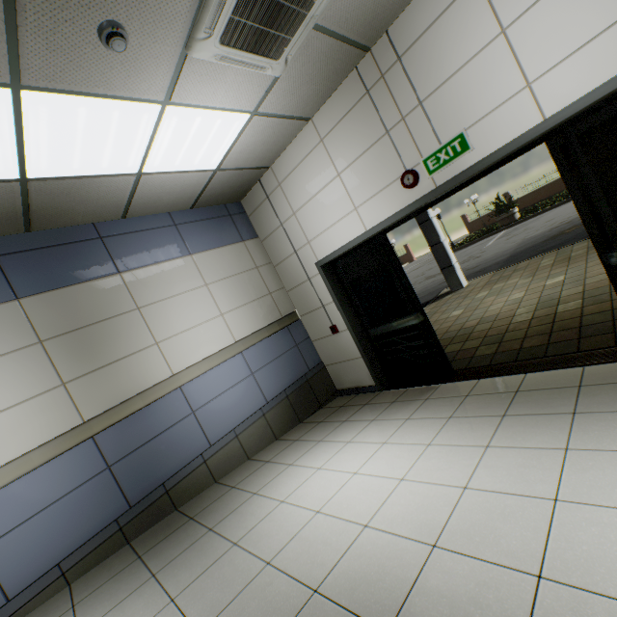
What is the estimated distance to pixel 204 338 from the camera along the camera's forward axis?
435cm

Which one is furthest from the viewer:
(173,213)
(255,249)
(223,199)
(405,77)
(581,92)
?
(255,249)

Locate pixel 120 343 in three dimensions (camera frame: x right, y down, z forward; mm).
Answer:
(-2240, 420, 3686)

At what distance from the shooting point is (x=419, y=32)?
298 centimetres

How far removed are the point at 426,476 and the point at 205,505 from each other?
7.89 feet

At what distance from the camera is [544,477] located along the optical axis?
6.15ft

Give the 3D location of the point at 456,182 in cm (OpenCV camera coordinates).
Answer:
(153, -130, 320)

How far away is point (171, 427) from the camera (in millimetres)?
3760

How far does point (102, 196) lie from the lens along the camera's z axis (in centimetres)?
344

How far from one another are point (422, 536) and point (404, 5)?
4.35m

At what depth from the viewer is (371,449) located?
310 centimetres

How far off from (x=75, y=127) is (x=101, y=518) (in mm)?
3639

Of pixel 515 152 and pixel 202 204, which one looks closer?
pixel 515 152

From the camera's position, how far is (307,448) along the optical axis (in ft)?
12.4

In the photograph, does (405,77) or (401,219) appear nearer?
(405,77)

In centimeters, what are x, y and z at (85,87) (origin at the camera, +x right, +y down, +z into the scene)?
(-158, -157, 219)

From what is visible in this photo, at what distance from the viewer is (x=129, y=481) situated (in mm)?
3355

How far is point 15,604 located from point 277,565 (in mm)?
2484

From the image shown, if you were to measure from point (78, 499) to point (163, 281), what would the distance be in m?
2.57

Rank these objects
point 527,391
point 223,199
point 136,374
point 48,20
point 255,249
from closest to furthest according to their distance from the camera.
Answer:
point 48,20 → point 527,391 → point 136,374 → point 223,199 → point 255,249

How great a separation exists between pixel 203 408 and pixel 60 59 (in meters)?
3.59

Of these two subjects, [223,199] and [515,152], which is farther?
[223,199]

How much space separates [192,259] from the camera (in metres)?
4.58
